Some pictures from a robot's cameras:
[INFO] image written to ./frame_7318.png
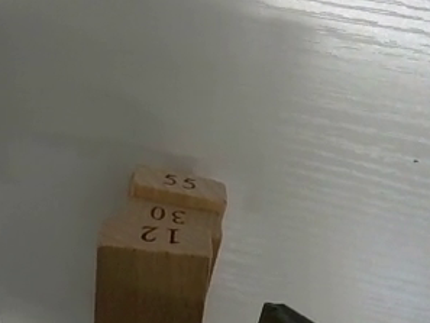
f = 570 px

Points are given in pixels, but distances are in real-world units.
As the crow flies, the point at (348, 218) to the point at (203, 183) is 49 millimeters.
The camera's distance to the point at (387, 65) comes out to 165 millimeters.
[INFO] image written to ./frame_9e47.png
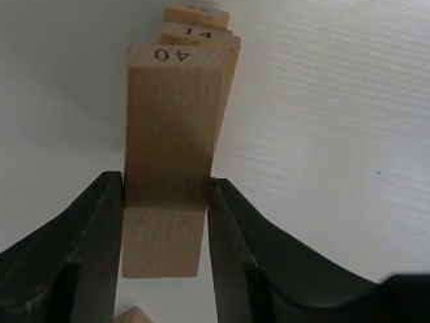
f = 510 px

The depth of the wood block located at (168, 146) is 137 millimeters.
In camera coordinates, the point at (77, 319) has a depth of 74 millimeters.
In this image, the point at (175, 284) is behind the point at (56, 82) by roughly 50 millimeters.
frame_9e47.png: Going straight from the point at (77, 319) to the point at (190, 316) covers 226 millimeters.
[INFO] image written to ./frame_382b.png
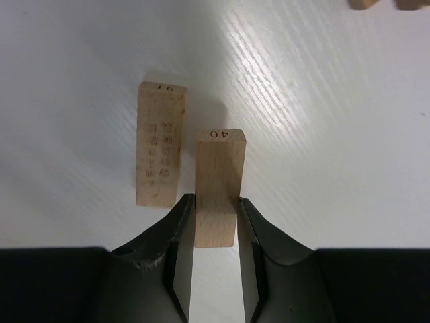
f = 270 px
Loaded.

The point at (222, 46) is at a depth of 137 millimeters.
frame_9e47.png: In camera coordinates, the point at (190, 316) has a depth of 291 millimeters.
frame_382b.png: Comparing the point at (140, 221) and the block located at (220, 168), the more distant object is the point at (140, 221).
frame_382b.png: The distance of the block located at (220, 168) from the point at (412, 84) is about 127 millimeters.
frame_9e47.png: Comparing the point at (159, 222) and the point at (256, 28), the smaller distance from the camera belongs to the point at (159, 222).
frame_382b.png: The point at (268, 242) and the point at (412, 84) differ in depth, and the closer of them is the point at (268, 242).
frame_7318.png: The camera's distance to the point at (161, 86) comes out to 165 millimeters.
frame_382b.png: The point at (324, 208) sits 199 millimeters from the camera.
